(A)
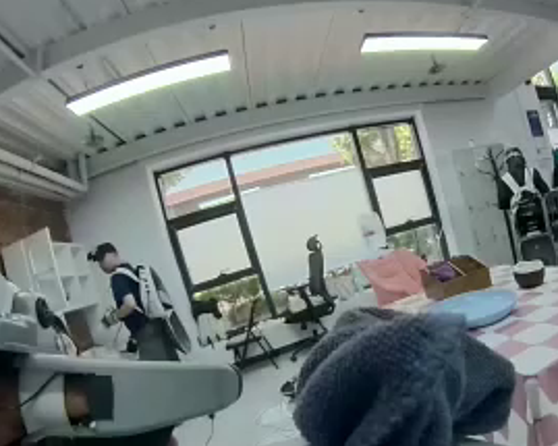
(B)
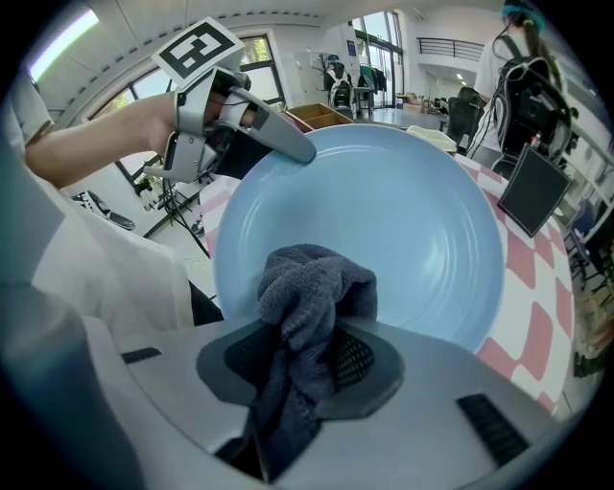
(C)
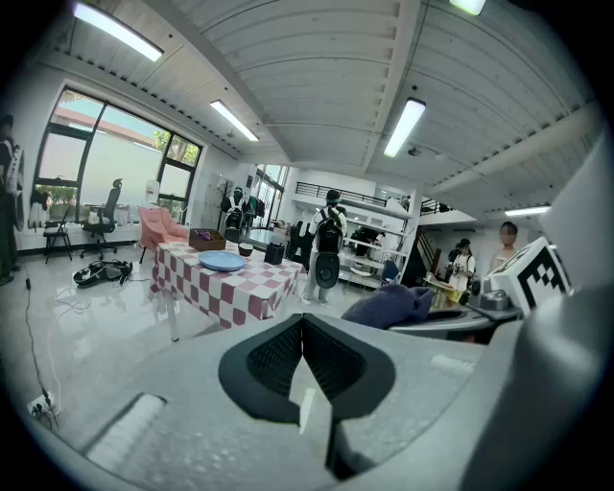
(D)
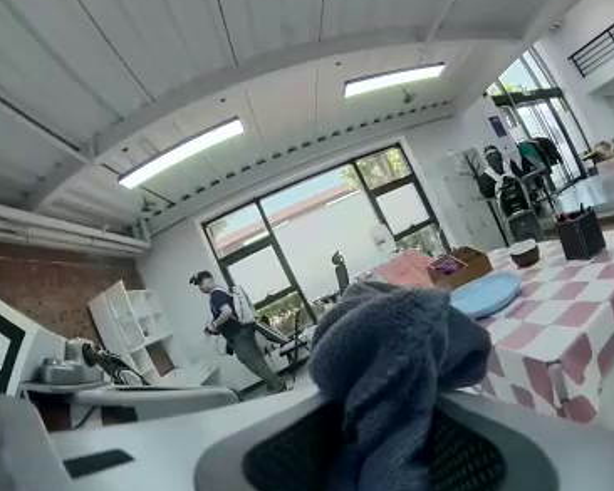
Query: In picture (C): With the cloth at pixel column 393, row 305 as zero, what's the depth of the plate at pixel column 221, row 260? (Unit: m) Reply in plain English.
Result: The depth of the plate at pixel column 221, row 260 exceeds that of the cloth at pixel column 393, row 305 by 0.6 meters.
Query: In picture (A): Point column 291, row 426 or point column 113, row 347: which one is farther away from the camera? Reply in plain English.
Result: When point column 291, row 426 and point column 113, row 347 are compared by camera distance, the farther is point column 113, row 347.
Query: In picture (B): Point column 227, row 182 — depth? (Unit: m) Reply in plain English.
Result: By my estimate, point column 227, row 182 is 0.3 meters from the camera.
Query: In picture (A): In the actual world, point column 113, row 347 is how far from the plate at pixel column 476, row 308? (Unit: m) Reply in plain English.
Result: A straight line from point column 113, row 347 to the plate at pixel column 476, row 308 would be 3.8 meters long.
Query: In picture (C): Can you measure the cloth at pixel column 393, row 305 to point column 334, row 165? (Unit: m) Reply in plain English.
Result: The real-world distance between the cloth at pixel column 393, row 305 and point column 334, row 165 is approximately 4.0 meters.
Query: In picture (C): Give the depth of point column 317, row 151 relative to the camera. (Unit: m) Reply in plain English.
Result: From where the picture was taken, point column 317, row 151 is about 3.2 meters away.
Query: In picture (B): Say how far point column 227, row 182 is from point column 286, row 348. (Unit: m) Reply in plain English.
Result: The straight-line distance between point column 227, row 182 and point column 286, row 348 is 0.4 meters.
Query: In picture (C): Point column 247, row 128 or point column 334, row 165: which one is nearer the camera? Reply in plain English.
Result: Point column 247, row 128 and point column 334, row 165 differ in depth, and the closer of them is point column 247, row 128.
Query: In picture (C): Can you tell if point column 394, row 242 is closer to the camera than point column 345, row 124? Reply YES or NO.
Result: NO
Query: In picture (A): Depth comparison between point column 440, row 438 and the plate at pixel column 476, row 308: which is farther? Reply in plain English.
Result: Of point column 440, row 438 and the plate at pixel column 476, row 308, the one farther from the camera is the plate at pixel column 476, row 308.
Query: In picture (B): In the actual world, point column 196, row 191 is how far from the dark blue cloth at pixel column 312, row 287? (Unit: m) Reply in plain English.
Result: The vector from point column 196, row 191 to the dark blue cloth at pixel column 312, row 287 has a length of 3.0 meters.
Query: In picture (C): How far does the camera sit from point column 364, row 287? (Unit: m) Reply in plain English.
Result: By my estimate, point column 364, row 287 is 3.1 meters from the camera.
